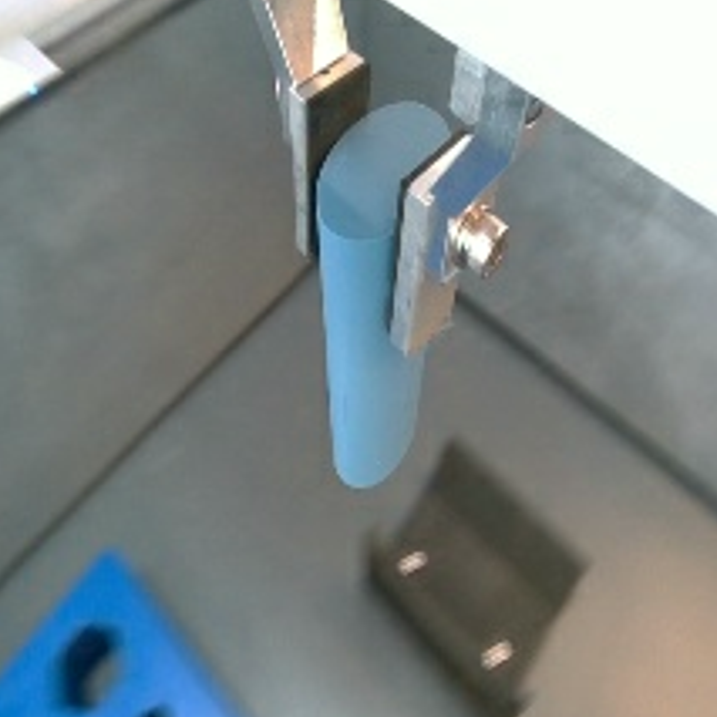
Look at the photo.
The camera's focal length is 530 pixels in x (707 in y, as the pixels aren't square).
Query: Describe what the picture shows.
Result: A metal two-jaw gripper holds a light blue oblong peg over a grey surface, with a dark bracket-like part and a bright blue piece with holes below.
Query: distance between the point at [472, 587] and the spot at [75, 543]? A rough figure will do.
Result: 32 centimetres
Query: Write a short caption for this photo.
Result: Gripper holding a light blue rounded peg
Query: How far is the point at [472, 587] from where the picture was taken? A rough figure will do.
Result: 39 centimetres
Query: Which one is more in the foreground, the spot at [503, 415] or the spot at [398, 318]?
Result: the spot at [398, 318]
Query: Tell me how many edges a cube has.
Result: A cube has twelve edges.
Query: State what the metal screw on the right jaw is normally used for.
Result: A screw is normally used to fasten parts together.
